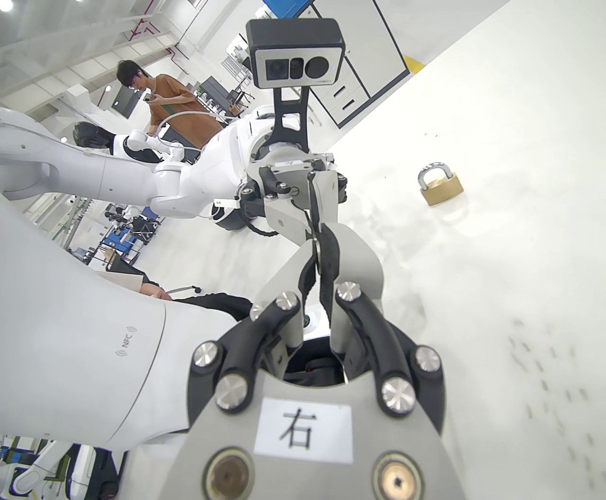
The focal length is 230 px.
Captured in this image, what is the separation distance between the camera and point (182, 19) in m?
4.623

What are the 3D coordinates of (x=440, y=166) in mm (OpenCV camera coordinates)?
(154, -83, 270)

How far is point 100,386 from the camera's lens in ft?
0.802

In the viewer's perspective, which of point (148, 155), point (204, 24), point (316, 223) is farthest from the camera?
point (204, 24)

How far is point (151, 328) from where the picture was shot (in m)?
0.311

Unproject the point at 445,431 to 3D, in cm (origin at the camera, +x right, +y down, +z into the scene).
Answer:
(11.6, 16.9, 18.8)

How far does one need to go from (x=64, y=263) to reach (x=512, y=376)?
0.506m

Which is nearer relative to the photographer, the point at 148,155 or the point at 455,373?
the point at 455,373

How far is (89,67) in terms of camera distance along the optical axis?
4312mm

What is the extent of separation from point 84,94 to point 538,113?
666.5 centimetres

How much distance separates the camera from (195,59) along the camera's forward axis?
5.025m

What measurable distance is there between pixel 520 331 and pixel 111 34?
7.712 m

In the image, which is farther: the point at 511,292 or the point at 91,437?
the point at 91,437

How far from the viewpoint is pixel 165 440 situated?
0.983 ft

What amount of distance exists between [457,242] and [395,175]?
0.545 ft

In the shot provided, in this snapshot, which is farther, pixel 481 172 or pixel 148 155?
pixel 148 155

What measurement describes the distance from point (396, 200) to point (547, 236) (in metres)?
0.183

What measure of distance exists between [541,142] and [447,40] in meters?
2.151

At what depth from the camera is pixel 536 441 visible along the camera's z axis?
0.147 meters

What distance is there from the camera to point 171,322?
13.32 inches

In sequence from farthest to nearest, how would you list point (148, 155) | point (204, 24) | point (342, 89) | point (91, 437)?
point (204, 24), point (342, 89), point (148, 155), point (91, 437)

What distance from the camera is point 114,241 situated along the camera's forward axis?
13.766 feet

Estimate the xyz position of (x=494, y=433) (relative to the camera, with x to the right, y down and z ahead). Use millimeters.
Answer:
(145, 155, 166)
